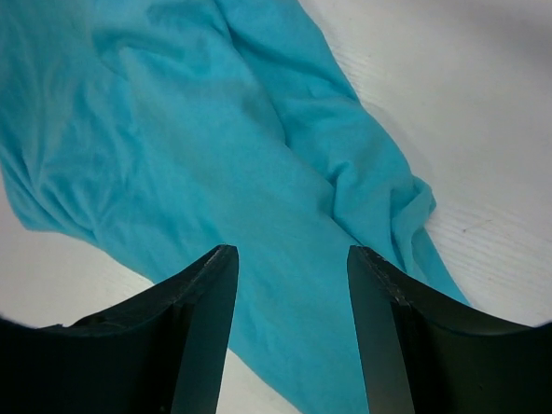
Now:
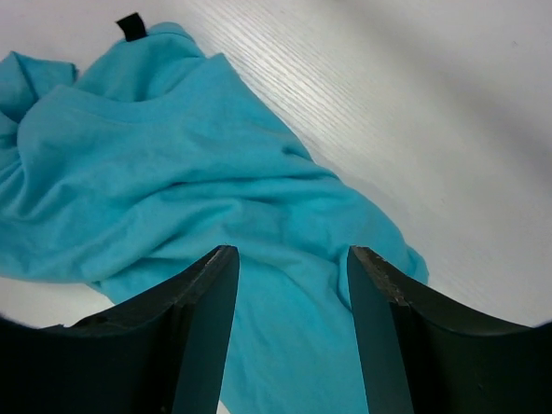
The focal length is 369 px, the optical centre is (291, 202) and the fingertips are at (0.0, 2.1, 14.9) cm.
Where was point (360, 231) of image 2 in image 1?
[360, 151]
